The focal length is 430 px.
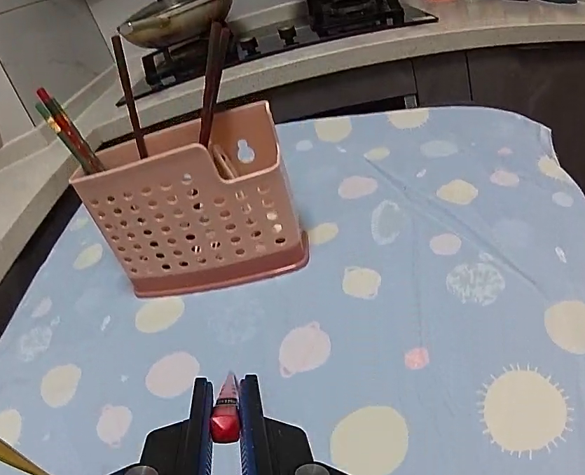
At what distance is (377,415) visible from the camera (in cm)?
26.7

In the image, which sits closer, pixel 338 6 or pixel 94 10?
pixel 338 6

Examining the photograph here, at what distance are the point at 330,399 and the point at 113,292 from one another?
0.28m

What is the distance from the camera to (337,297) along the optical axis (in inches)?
14.27

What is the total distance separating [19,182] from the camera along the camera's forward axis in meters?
0.72

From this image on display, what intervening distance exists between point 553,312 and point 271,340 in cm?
23.0

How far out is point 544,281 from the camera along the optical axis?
1.043 feet

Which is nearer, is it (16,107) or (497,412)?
(497,412)

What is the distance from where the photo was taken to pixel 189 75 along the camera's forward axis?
3.074ft

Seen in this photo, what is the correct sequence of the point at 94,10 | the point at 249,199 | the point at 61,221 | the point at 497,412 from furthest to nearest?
1. the point at 94,10
2. the point at 61,221
3. the point at 249,199
4. the point at 497,412

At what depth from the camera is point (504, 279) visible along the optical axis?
1.086ft

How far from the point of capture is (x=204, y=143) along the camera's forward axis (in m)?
0.37

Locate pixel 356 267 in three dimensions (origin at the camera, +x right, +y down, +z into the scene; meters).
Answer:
(0.058, 0.026, 0.386)

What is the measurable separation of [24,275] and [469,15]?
1.04 meters

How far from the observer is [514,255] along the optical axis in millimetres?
350

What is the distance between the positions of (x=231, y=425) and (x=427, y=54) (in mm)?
840

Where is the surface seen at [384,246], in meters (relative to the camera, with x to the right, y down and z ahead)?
(0.086, 0.007, 0.399)
